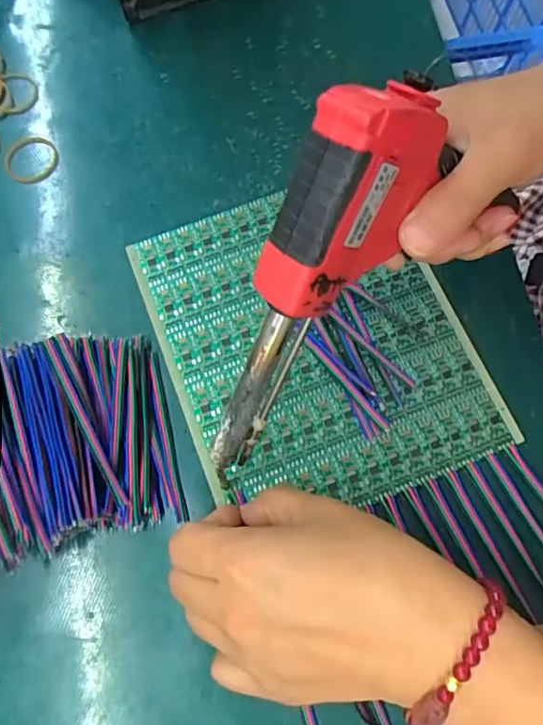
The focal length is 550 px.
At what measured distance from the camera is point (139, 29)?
38.8 centimetres

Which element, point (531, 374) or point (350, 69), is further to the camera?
point (350, 69)

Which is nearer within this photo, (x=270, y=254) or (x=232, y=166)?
(x=270, y=254)

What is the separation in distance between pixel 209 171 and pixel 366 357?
158 millimetres

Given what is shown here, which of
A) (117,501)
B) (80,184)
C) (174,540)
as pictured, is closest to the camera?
(174,540)

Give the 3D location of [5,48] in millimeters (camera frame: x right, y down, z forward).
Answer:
(-187, -220, 383)

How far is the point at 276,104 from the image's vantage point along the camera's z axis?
0.369 metres

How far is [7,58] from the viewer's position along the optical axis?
0.381 metres

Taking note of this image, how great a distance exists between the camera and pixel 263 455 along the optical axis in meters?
0.297

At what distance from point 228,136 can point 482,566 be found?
0.297 m

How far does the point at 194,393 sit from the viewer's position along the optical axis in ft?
1.013

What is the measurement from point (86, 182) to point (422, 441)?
0.850 feet

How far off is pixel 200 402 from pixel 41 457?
8.6 centimetres

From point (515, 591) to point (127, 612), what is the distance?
0.189 meters

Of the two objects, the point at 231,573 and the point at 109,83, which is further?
the point at 109,83

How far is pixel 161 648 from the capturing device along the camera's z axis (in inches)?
10.64

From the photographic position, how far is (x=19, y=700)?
10.26 inches

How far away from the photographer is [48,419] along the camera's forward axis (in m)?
0.278

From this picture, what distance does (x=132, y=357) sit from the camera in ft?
1.006

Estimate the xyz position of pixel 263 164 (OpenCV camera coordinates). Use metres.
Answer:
(-0.005, -0.128, 0.355)

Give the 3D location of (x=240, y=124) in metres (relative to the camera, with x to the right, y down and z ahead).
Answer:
(-0.021, -0.158, 0.364)

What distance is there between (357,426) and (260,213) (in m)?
0.145

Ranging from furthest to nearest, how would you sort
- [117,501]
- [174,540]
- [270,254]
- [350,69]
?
[350,69], [117,501], [174,540], [270,254]
